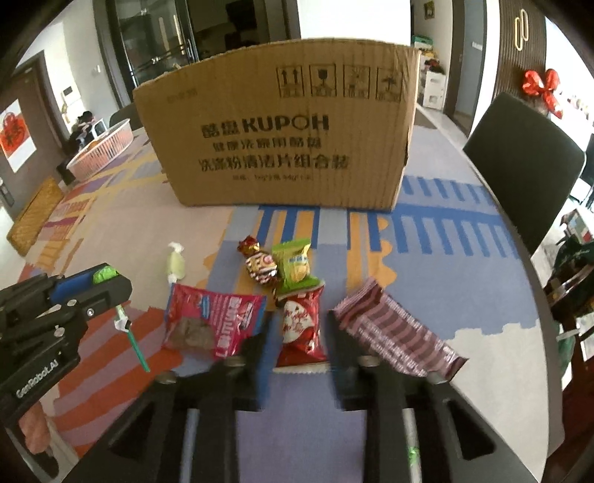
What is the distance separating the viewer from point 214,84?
4.77 inches

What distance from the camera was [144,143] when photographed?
0.452 m

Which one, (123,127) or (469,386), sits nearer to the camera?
(469,386)

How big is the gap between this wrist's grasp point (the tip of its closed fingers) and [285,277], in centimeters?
3.7

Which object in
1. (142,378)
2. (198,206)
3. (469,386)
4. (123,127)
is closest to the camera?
(469,386)

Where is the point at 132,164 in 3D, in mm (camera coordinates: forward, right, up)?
(376, -372, 202)

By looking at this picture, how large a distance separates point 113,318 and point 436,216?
1.105 ft

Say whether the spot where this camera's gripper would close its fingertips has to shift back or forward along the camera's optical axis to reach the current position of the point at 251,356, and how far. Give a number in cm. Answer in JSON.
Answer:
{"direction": "back", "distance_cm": 4.7}

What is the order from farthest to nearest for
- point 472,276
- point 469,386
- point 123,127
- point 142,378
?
point 123,127
point 472,276
point 142,378
point 469,386

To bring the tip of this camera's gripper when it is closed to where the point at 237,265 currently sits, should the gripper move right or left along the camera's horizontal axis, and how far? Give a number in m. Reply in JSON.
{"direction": "left", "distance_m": 0.054}

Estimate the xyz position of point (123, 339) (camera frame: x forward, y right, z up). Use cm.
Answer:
(15.0, -15.9, -7.5)

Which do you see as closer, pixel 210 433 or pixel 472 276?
pixel 210 433

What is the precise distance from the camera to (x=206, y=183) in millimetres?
205

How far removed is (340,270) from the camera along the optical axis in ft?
0.573

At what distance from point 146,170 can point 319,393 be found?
44.0cm

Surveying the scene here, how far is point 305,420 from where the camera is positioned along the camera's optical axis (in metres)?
0.113

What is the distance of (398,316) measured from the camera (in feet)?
0.459

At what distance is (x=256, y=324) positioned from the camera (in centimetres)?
14.2

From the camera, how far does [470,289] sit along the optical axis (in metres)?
0.150

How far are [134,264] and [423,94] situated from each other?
376.0 centimetres

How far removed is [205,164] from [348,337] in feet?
0.607

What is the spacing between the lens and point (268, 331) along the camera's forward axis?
0.335 feet

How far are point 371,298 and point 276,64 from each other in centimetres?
17.0

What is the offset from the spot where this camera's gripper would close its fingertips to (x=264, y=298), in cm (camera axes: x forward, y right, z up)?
(2.4, -2.6, 0.8)

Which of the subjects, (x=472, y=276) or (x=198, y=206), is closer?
(x=472, y=276)

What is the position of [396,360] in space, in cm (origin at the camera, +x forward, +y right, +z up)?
(12.3, 6.0, -6.5)

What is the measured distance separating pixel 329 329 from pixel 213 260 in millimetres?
131
